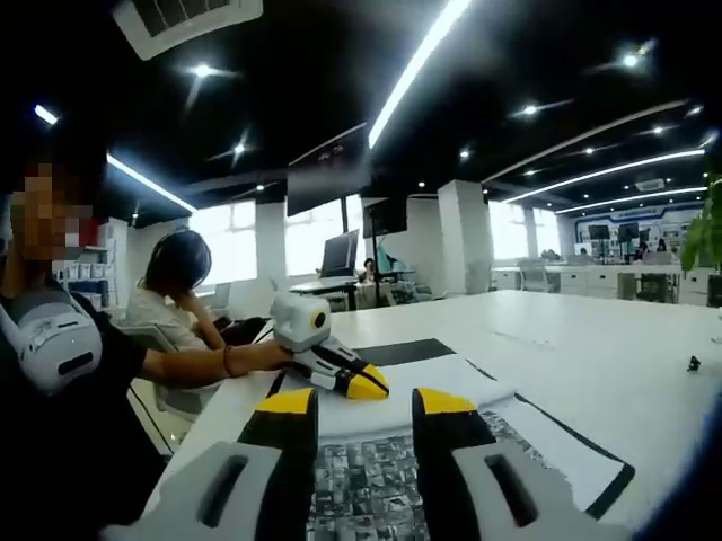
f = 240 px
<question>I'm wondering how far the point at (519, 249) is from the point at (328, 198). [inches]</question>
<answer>about 217.6 inches</answer>
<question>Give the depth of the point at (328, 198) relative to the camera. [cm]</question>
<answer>about 111.0 centimetres</answer>
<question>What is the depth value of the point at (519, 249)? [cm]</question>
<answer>about 493.9 centimetres</answer>
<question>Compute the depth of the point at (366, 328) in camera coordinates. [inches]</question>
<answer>about 26.4 inches</answer>
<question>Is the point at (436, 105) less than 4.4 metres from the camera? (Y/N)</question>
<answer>Y</answer>
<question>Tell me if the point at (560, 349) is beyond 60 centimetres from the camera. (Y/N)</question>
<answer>N</answer>
